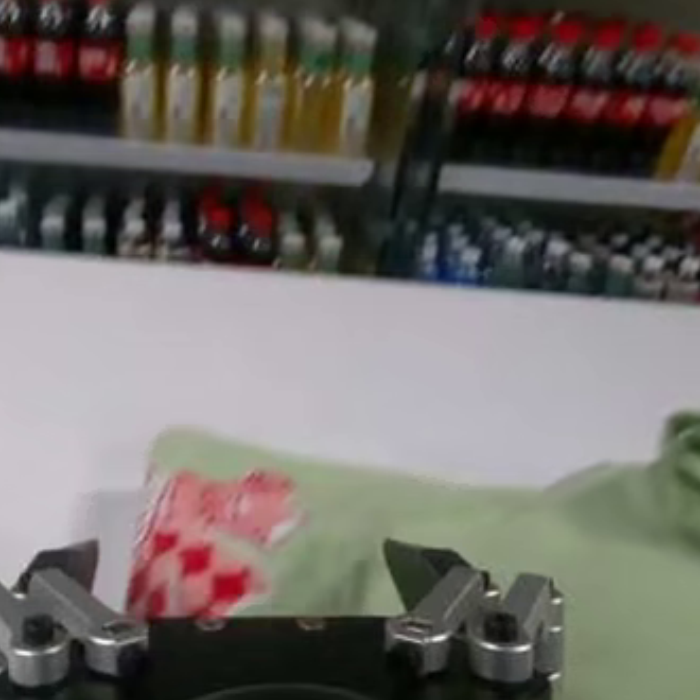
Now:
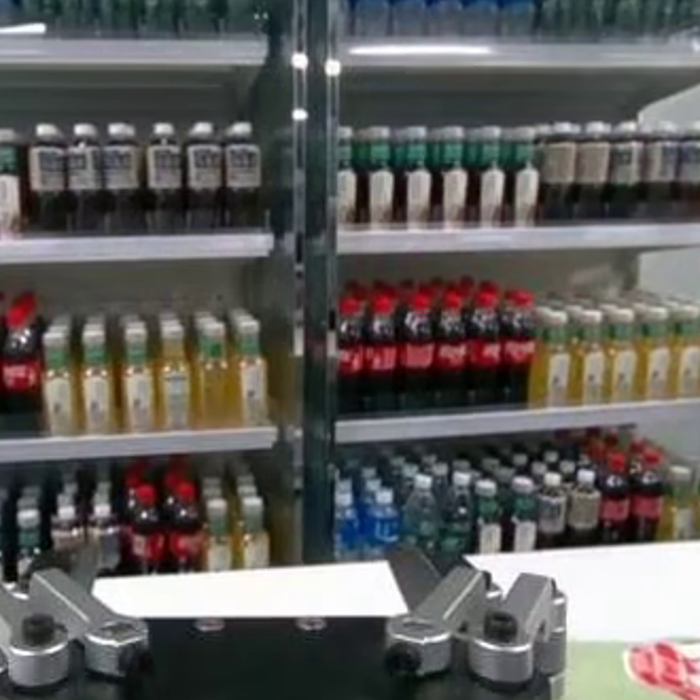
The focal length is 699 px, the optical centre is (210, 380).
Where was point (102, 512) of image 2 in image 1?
[172, 231]
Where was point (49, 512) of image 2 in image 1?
[116, 225]
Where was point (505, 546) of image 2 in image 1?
hidden
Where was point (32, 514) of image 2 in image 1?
[98, 224]
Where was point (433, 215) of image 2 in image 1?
out of view
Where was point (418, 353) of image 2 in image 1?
[550, 97]
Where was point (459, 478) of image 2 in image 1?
[553, 248]
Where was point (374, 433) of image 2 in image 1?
[477, 185]
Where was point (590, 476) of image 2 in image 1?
[695, 266]
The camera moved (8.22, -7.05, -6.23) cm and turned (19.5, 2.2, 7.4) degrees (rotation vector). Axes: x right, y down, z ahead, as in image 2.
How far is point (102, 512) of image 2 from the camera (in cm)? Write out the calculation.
Same point in image 1: (172, 231)
Lens distortion: small
Corrected for the turn = (172, 231) rotated by (-19.5, -2.2, -7.4) degrees = (142, 479)
Disparity in x = 142 − 102 = 40 px
Pixels from centre = 142 − 210 = -68 px
Depth = (focal length × move right − pixels from centre × move ahead) / disparity = (699 × 8.22 − (-68) × (-6.23)) / 40 = (5745.78 − 423.64) / 40 = 5322.14 / 40 = 133.1 cm
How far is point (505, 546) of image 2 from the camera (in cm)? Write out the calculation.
Same point in image 1: hidden, so can't triangulate
Depth ≈ 144.3 cm
